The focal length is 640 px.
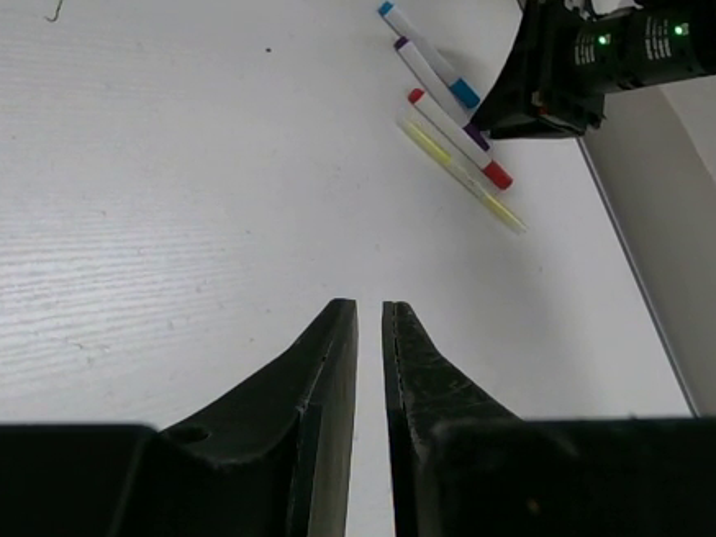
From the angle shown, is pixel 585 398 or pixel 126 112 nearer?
pixel 126 112

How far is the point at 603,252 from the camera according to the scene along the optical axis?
65.1 cm

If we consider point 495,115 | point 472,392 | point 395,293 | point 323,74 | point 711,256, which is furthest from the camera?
point 711,256

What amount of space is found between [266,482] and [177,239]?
0.29m

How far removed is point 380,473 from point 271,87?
25.1 cm

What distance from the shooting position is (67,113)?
32.1 cm

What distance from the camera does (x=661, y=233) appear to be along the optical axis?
2.344ft

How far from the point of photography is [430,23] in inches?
22.98

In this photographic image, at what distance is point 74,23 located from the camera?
0.34 m

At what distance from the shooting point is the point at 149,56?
1.198 ft

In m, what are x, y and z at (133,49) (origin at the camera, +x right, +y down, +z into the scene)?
(-0.126, -0.123, 0.360)

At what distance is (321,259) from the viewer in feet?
1.30

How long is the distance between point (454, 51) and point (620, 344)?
32.2cm

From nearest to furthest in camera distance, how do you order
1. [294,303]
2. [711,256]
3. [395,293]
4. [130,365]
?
[130,365], [294,303], [395,293], [711,256]

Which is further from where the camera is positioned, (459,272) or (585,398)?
(585,398)

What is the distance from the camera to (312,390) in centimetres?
9.3

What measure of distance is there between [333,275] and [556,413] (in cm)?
22.6

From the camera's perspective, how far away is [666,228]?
0.71 metres

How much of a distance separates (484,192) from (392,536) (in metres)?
0.29

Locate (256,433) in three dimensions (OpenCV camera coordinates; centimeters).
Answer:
(-1.2, 1.9, 7.6)

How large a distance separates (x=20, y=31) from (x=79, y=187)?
0.281 ft

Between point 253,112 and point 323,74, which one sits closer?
point 253,112

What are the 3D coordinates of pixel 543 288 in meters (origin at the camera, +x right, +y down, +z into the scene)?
(0.161, 0.018, 0.550)
